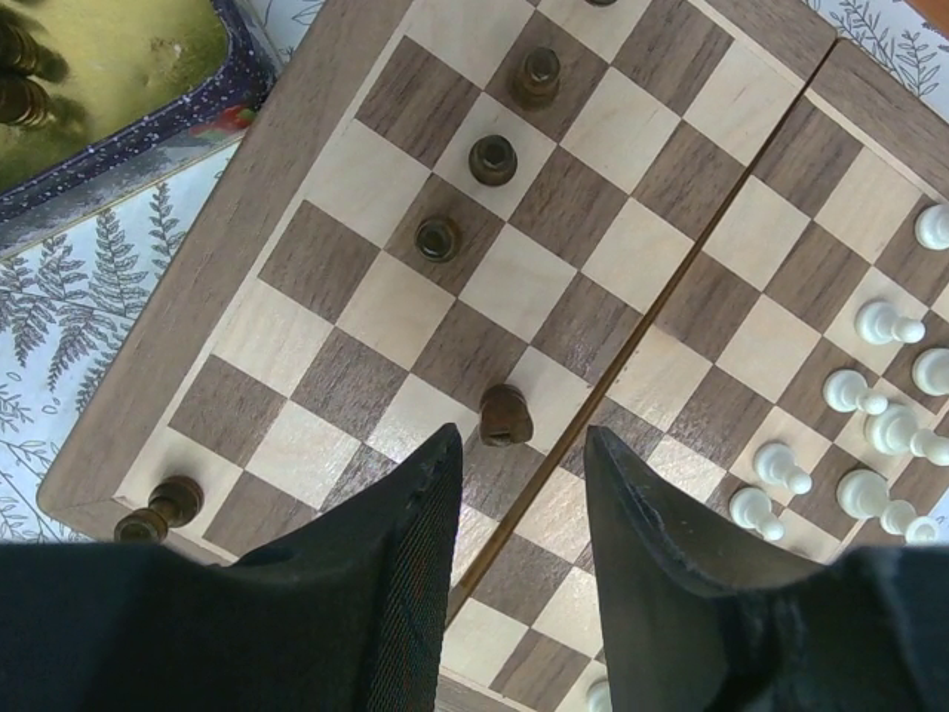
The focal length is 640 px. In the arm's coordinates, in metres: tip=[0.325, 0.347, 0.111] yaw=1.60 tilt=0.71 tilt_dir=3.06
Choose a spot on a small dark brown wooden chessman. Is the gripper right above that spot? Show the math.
Small dark brown wooden chessman: at (506, 429)
Where the gripper would land: (507, 380)
Error right in the picture ≈ -0.002 m
Error up in the picture ≈ -0.008 m
Picture right, in the arm's axes = (cos(yaw), sin(yaw)) = (cos(1.60), sin(1.60)) = (-0.029, 1.000)
Picture up, in the arm's axes = (-sin(yaw), cos(yaw)) = (-1.000, -0.029)
Move = error right · picture right + error up · picture up = -0.002 · (-0.029, 1.000) + (-0.008) · (-1.000, -0.029) = (0.008, -0.002) m
New position = tip + move = (0.325, 0.347) + (0.008, -0.002) = (0.333, 0.345) m
Length of the move = √(0.008² + (-0.002)²) = 0.008 m
Lined up (within 0.02 m)? 0.008 < 0.02, so yes
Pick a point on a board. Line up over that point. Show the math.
Board: at (676, 251)
Where the gripper would land: (507, 380)
Error right in the picture ≈ 0.060 m
Error up in the picture ≈ 0.043 m
Picture right, in the arm's axes = (cos(yaw), sin(yaw)) = (cos(1.60), sin(1.60)) = (-0.029, 1.000)
Picture up, in the arm's axes = (-sin(yaw), cos(yaw)) = (-1.000, -0.029)
Move = error right · picture right + error up · picture up = 0.060 · (-0.029, 1.000) + 0.043 · (-1.000, -0.029) = (-0.045, 0.059) m
New position = tip + move = (0.325, 0.347) + (-0.045, 0.059) = (0.280, 0.406) m
Length of the move = √((-0.045)² + 0.059²) = 0.074 m
Lined up already (within 0.02 m)? 0.074 ≥ 0.02, so no
